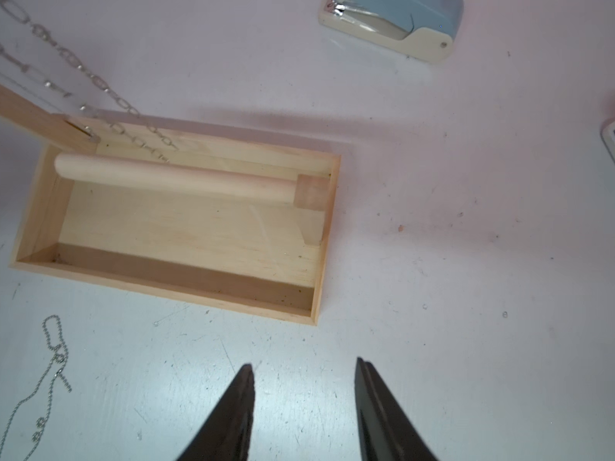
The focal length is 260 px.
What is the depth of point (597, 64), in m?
0.281
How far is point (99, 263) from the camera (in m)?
0.282
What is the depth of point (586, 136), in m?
0.272
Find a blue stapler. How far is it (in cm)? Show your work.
Pixel: (414, 27)
Edges: (341, 31), (457, 31)
Span in the image = 457 - 341 = 116 px
Real span ≈ 12.3 cm
Depth = focal length * real span / span in the image = 260 * 12.3 / 116 = 27.6 cm
